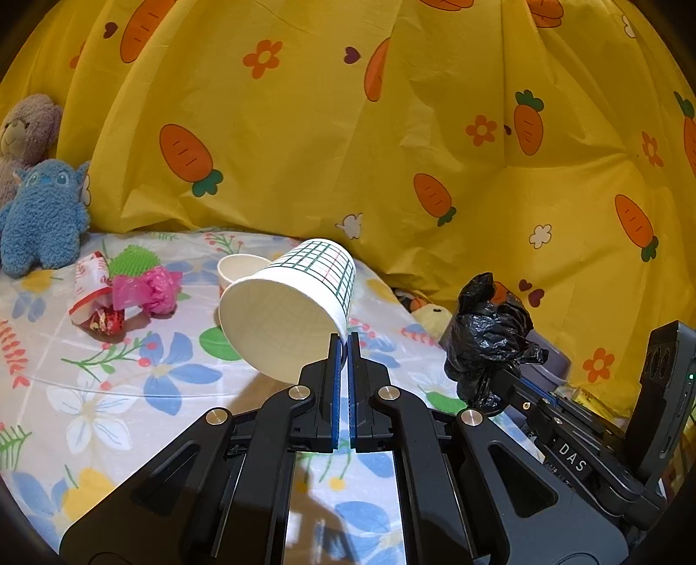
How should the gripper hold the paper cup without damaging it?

Pinch it lightly by the rim or wall, since thin paper crushes easily.

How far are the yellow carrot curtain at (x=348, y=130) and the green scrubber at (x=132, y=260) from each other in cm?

Around 38.1 centimetres.

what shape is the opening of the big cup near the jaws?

The opening is round.

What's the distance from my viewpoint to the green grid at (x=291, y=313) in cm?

I'd estimate 12.6 centimetres.

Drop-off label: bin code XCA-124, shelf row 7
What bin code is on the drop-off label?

Bin code XCA-124

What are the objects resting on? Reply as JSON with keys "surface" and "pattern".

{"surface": "cloth-like cover", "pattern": "flowers and leaves"}

